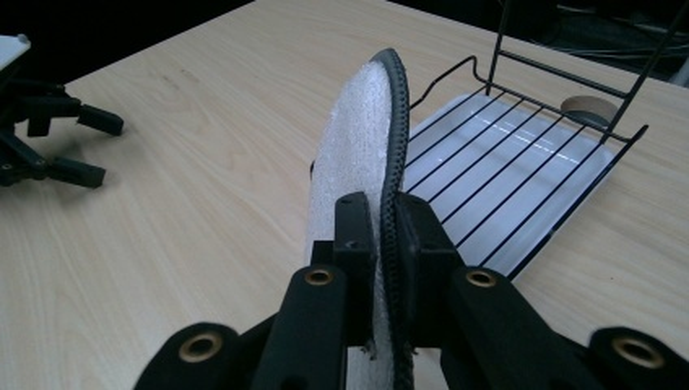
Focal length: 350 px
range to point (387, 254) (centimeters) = 9.0
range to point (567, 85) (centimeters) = 36.2
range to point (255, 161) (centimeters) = 34.1
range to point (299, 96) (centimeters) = 40.3
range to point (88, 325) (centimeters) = 25.2
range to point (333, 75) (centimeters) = 42.3
